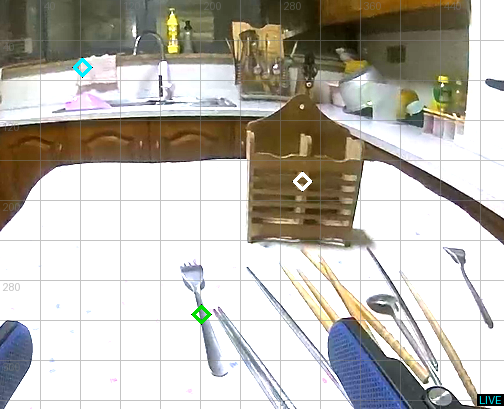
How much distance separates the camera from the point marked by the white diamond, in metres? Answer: 0.439
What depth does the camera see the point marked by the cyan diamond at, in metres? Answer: 1.725
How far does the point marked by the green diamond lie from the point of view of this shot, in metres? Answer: 0.318
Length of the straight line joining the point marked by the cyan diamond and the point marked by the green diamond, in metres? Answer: 1.869
